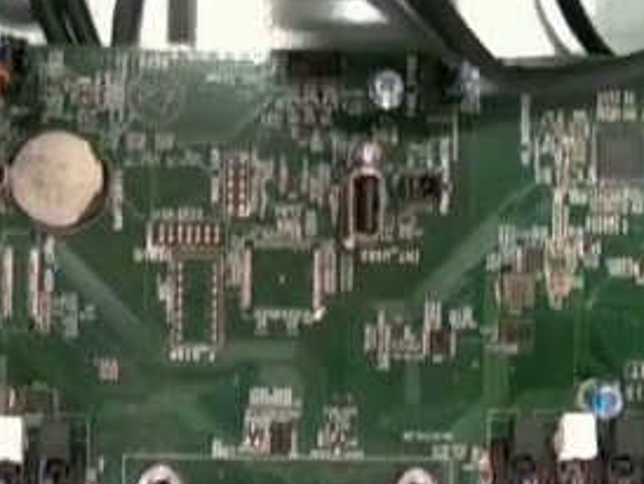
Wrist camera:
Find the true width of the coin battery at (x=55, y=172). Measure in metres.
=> 0.020 m.
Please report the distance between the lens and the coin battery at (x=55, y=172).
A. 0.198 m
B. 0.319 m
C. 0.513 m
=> A
